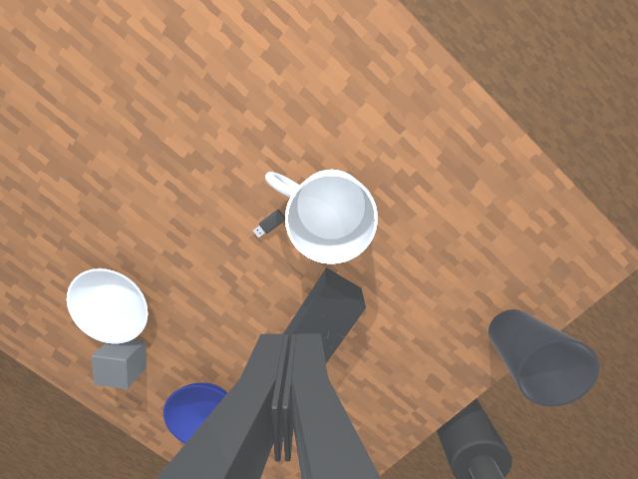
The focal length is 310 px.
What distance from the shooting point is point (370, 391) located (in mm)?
465

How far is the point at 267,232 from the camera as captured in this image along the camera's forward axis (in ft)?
1.311

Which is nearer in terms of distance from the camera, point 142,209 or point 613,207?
point 142,209

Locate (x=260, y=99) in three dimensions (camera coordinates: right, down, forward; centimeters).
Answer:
(-6.9, -16.5, 36.8)

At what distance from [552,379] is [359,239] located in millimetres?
293

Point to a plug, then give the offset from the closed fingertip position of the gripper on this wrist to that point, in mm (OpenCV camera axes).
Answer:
[269, 223], offset (-53, -61, 288)

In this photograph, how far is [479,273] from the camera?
1.351 feet

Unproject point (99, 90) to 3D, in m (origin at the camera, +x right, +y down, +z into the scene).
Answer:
(-0.262, -0.178, 0.372)

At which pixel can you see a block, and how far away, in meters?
(329, 311), 0.370 meters

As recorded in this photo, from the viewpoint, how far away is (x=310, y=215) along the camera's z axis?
39.6 cm

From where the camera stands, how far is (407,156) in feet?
1.239

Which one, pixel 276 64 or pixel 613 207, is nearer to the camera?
pixel 276 64

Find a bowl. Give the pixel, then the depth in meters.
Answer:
[107, 305], 0.440 meters

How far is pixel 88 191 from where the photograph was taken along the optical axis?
0.403 meters

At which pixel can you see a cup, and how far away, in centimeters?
[547, 365], 39.1 centimeters

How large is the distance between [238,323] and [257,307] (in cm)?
3.8

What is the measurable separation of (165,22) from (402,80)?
275 millimetres

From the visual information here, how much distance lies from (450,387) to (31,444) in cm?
233.1

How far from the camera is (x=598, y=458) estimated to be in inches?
62.21

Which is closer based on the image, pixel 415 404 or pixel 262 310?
pixel 262 310

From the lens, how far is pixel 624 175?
1231 millimetres

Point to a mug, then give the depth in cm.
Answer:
(328,215), 39.5 cm
